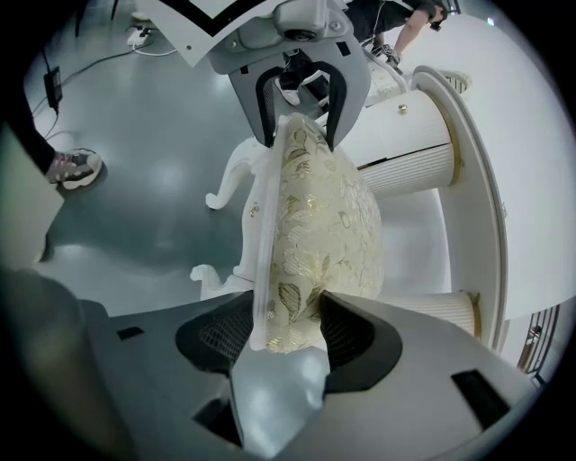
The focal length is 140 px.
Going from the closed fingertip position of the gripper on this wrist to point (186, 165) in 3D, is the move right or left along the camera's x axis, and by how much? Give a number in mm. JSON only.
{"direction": "left", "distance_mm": 302}

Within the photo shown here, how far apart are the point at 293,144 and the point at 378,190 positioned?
45.8 cm

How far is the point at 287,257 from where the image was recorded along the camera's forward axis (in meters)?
0.087

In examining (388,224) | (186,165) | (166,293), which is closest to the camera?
(166,293)

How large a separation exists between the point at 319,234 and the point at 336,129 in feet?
0.342

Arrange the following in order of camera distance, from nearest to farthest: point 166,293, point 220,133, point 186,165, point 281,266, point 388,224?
1. point 281,266
2. point 166,293
3. point 186,165
4. point 220,133
5. point 388,224

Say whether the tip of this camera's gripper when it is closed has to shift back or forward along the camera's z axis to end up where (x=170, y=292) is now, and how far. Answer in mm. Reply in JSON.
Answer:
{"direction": "forward", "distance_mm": 150}

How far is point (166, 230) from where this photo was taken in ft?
0.903

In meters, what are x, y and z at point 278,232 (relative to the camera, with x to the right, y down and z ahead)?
(-0.006, 0.003, 0.092)

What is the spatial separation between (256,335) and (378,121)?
573 millimetres

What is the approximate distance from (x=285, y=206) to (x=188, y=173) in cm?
41.2

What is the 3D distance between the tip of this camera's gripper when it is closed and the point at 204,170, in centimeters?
44.2

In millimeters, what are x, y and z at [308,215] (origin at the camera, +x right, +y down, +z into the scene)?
(15, -9, 96)

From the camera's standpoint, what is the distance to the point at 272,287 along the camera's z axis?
0.273ft

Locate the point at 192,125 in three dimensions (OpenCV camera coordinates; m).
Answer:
(-0.345, -0.371, 0.360)

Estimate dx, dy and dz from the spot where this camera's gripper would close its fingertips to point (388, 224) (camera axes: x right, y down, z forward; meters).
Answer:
(0.639, -0.076, 0.632)

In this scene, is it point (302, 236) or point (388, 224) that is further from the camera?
point (388, 224)

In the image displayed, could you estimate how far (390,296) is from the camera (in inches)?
25.31

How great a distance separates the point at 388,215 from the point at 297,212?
90.3 cm

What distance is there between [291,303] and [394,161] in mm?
494

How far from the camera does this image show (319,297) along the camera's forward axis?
88mm

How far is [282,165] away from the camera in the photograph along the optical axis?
0.103 meters

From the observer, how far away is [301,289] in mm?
82

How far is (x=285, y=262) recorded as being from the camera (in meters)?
0.086

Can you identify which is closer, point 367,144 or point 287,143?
point 287,143

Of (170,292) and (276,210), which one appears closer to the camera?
(276,210)

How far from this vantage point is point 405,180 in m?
0.355
